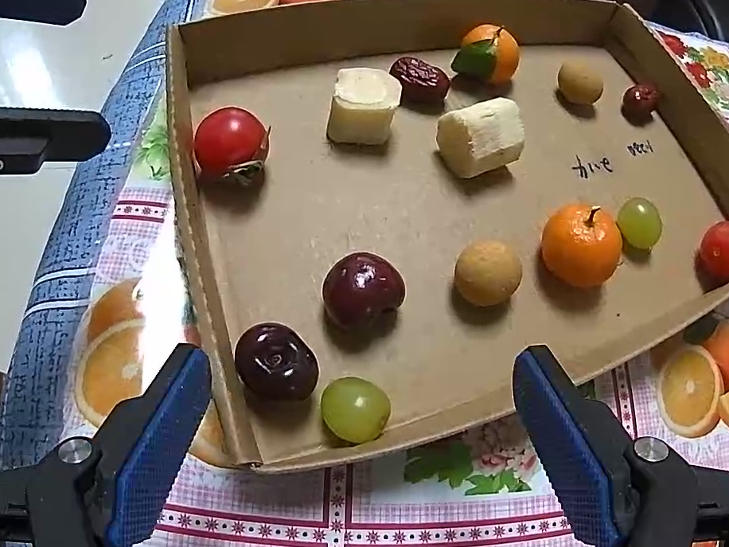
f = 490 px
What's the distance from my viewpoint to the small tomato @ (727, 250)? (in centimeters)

20.1 cm.

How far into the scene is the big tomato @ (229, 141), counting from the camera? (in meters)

0.194 m.

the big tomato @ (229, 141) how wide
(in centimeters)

3.2 cm.

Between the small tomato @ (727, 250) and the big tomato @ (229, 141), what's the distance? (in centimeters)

24.7 cm.

